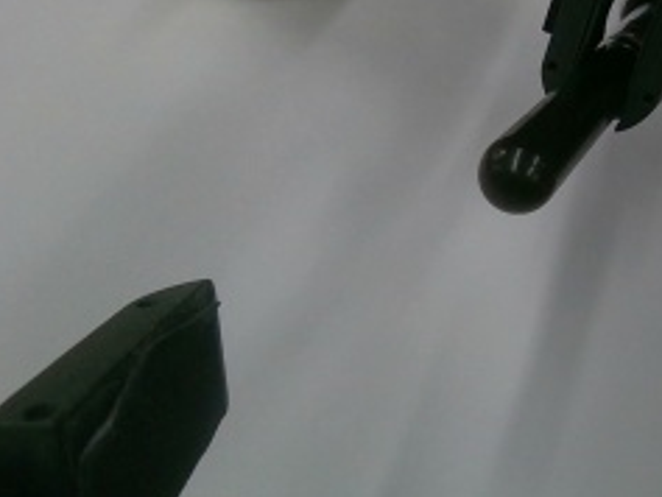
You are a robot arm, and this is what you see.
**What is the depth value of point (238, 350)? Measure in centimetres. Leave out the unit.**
21.4

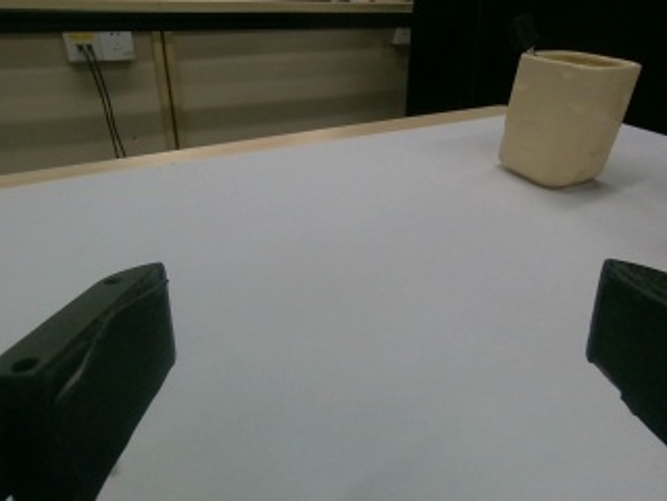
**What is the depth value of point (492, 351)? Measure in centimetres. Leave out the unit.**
23.4

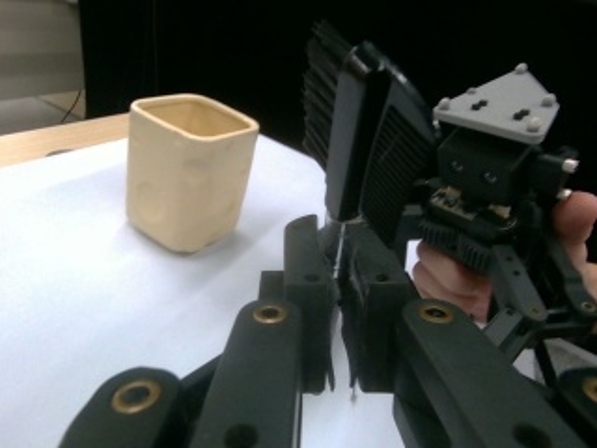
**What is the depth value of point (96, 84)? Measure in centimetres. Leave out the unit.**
128.0

